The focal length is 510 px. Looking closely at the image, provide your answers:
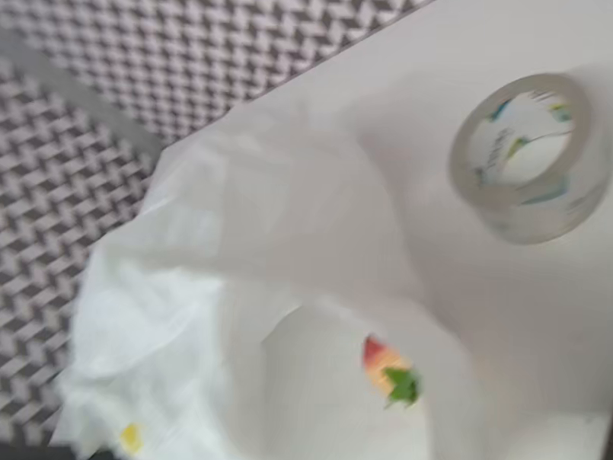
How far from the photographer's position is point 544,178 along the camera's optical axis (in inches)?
10.40

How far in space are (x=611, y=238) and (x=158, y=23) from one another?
1.712 feet

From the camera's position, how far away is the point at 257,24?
1.855 ft

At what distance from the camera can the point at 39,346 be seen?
28.40 inches

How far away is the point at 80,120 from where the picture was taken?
0.722m

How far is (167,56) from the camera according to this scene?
2.138 feet

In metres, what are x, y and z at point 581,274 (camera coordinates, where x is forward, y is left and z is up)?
(0.265, -0.147, -0.022)

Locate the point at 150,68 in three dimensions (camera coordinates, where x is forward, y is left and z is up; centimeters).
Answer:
(68.2, 20.0, 19.6)

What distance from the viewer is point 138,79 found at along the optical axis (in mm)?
697

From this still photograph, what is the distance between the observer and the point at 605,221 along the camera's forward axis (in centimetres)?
26.6

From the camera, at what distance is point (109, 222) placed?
2.542 feet

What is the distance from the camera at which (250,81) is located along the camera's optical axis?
64.6 cm

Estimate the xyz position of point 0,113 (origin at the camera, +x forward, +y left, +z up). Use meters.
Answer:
(0.657, 0.376, 0.134)
